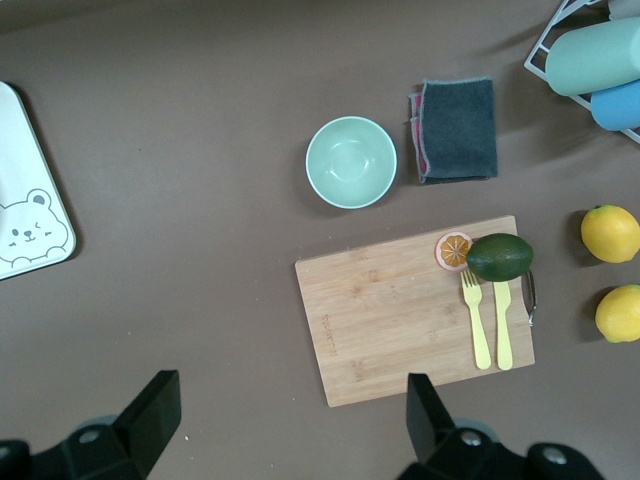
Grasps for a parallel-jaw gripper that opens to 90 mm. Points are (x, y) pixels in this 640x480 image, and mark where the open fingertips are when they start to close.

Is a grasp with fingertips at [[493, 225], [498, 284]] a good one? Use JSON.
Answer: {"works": true}

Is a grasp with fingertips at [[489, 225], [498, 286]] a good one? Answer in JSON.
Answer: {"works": true}

